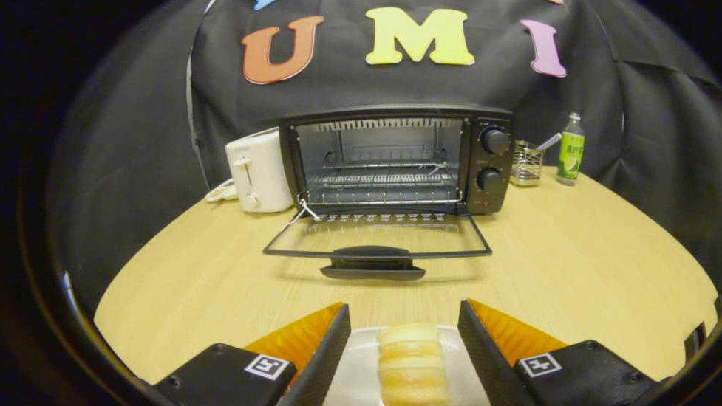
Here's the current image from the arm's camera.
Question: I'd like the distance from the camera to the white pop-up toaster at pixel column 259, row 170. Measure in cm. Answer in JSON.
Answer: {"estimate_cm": 39.5}

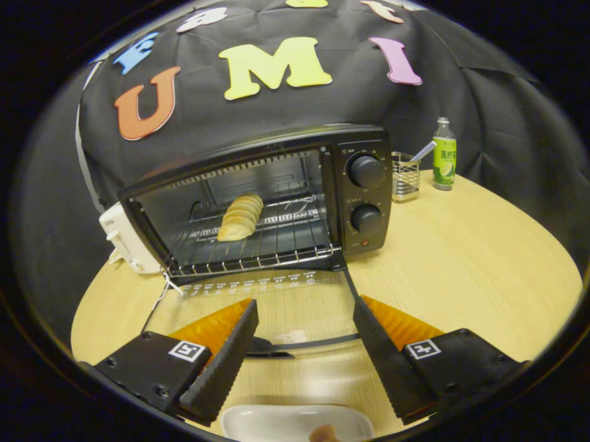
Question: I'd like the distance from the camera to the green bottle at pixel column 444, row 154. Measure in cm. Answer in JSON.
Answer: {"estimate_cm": 34.8}

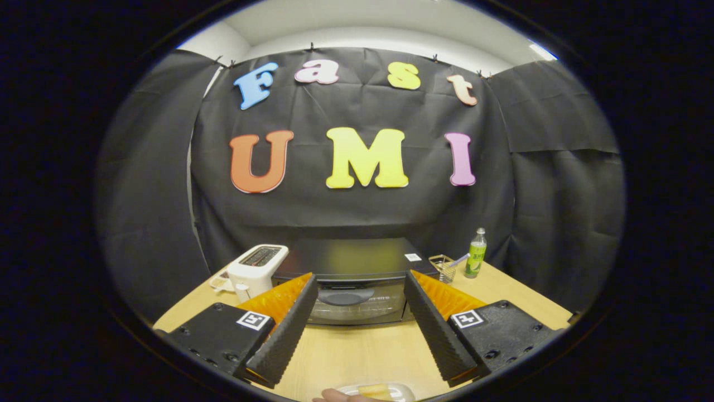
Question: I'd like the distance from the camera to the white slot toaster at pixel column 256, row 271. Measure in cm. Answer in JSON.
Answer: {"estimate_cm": 34.7}

